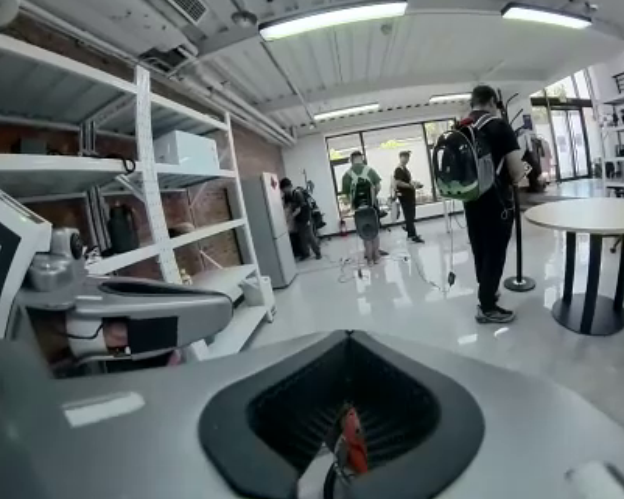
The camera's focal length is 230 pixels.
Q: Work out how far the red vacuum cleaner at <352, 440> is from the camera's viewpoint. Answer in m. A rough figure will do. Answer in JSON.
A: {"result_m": 0.6}
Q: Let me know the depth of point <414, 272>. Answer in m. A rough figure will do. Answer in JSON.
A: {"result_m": 2.6}
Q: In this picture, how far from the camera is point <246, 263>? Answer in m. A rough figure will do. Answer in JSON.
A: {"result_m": 3.1}
